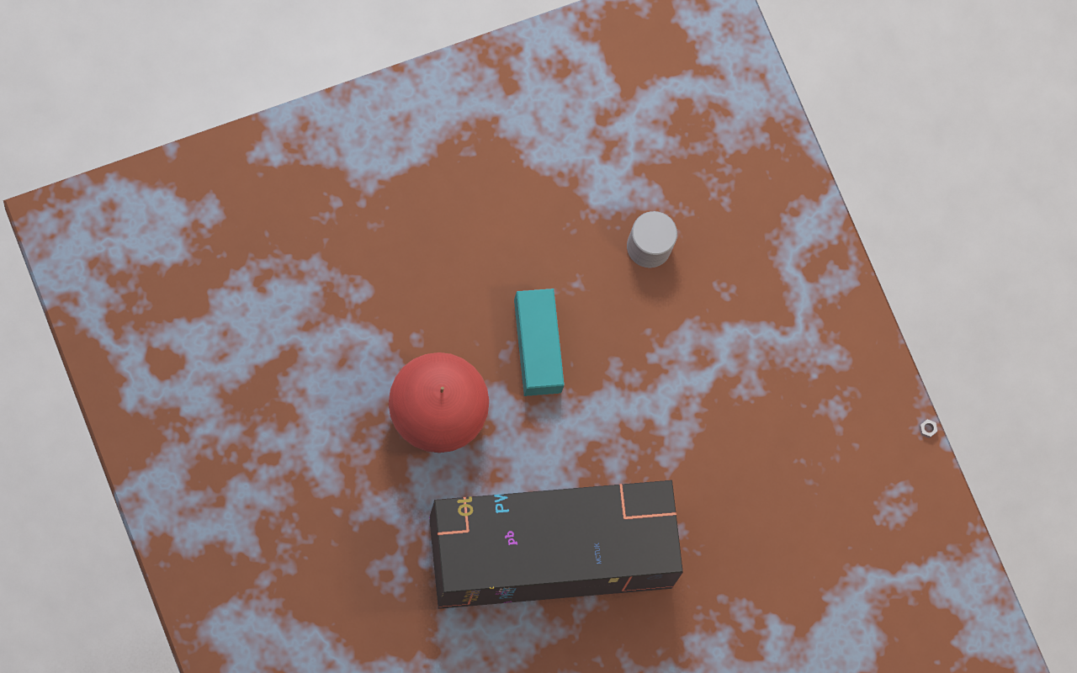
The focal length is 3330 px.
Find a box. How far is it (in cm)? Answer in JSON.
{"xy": [555, 543], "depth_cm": 264.5}
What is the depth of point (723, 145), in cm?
282.1
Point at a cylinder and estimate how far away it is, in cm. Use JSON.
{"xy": [651, 239], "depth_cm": 275.1}
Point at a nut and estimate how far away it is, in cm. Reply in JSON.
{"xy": [931, 425], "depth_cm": 276.8}
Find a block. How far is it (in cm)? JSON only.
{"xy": [538, 342], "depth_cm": 273.2}
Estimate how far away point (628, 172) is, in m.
2.807
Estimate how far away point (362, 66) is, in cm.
356.8
